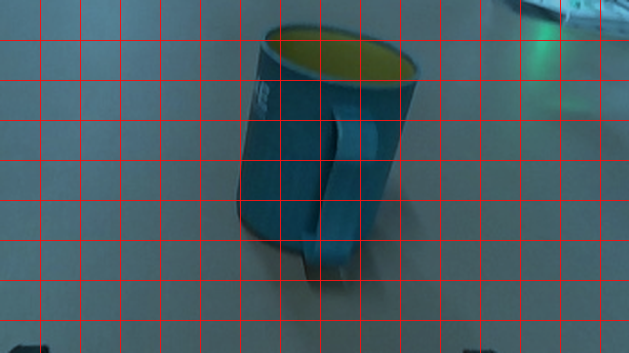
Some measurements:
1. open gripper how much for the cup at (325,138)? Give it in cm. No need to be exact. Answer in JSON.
{"estimate_cm": 7}
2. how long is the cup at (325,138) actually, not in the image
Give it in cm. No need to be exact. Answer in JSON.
{"estimate_cm": 12}
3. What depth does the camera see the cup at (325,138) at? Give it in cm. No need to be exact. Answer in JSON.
{"estimate_cm": 31}
